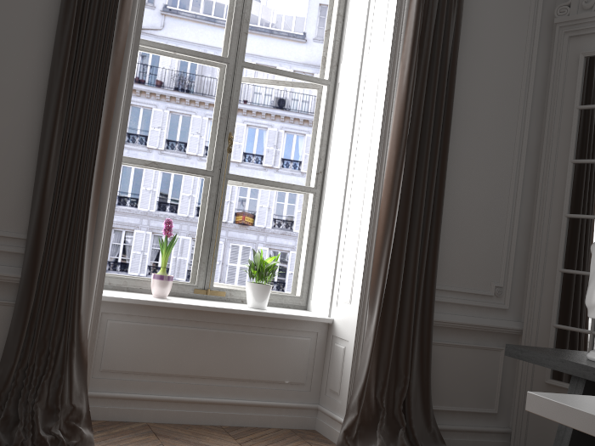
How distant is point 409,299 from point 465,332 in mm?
582

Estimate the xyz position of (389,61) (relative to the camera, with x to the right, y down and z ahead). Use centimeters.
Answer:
(55, -96, 446)

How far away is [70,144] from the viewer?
3.66 m

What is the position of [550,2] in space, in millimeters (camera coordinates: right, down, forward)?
(1642, -1434, 4922)

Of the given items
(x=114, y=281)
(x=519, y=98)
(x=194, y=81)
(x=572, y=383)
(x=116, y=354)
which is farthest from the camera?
(x=194, y=81)

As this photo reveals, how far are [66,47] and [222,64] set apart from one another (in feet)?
4.71

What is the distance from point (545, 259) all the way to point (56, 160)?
296 centimetres

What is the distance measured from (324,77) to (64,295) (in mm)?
2447

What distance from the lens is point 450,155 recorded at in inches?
183

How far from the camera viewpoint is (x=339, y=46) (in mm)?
5079

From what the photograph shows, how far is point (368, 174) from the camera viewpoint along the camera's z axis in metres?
4.52

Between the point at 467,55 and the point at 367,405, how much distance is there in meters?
2.20

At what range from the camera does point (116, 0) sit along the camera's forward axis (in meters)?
3.74

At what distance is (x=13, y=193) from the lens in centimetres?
364

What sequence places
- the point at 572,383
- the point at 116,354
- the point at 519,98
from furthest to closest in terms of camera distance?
the point at 519,98 → the point at 116,354 → the point at 572,383

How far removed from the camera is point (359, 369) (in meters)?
4.31

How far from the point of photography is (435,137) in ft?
14.6

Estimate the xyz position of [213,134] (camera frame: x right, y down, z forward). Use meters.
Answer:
(-0.55, -0.58, 4.88)

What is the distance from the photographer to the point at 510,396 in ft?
15.9

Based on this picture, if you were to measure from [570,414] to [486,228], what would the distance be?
102 inches

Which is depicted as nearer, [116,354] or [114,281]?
[116,354]

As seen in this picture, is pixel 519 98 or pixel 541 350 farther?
pixel 519 98
